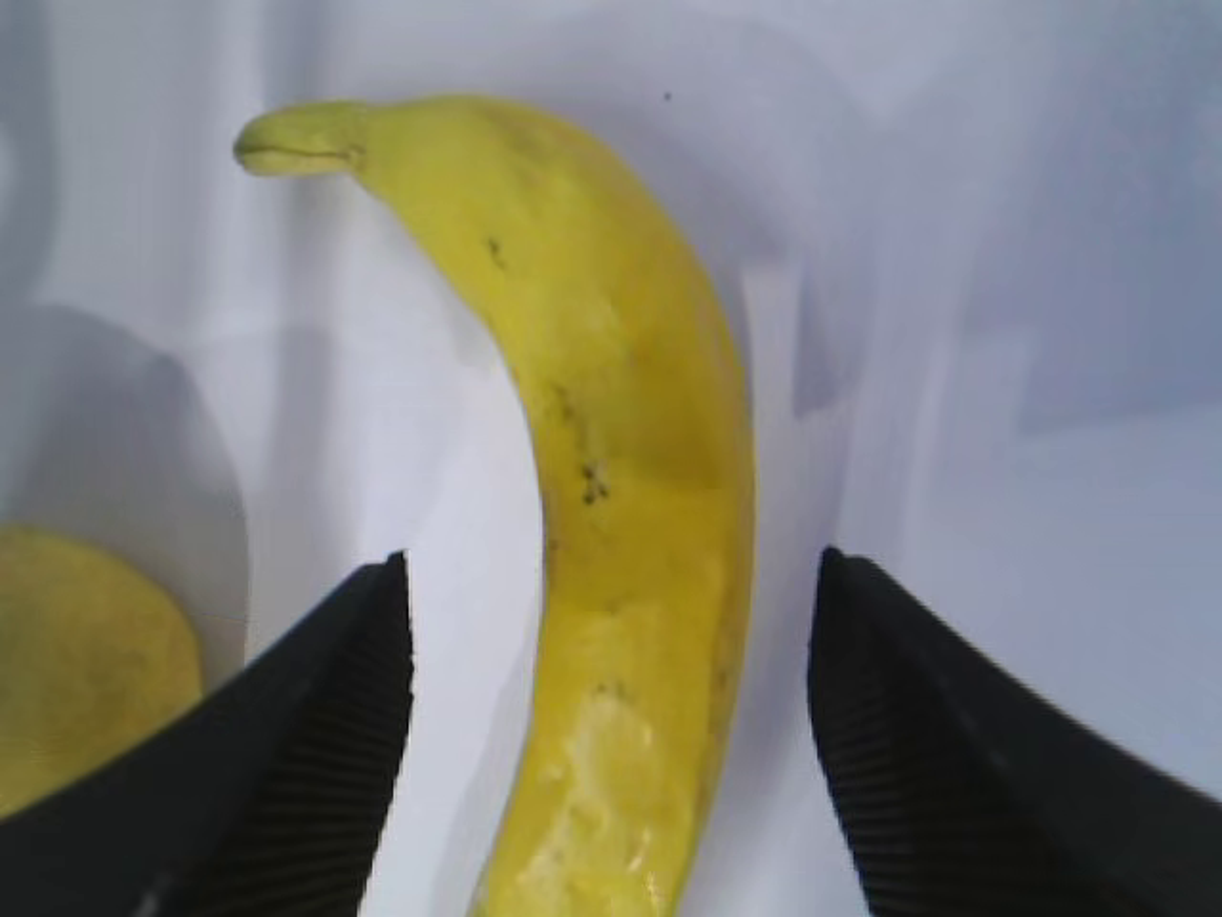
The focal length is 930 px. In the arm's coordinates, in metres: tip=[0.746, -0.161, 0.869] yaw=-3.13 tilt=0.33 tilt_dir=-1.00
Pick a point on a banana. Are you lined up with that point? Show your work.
Banana: pixel (621, 518)
Spot straight below the gripper: (616, 599)
Error right in the image ≈ 0.001 m
Error up in the image ≈ 0.012 m
Image right, in the arm's axes = (cos(yaw), sin(yaw)) = (cos(-3.13), sin(-3.13)) = (-1.000, -0.012)
Image up, in the arm's axes = (-sin(yaw), cos(yaw)) = (0.012, -1.000)
Move = error right × image right + error up × image up = 0.001 × (-1.000, -0.012) + 0.012 × (0.012, -1.000) = (-0.001, -0.012) m
Target = tip + move = (0.746, -0.161) + (-0.001, -0.012) = (0.745, -0.173) m
Distance to move = √((-0.001)² + (-0.012)²) = 0.012 m
Lined up (within 0.02 m)? 0.012 < 0.02, so yes
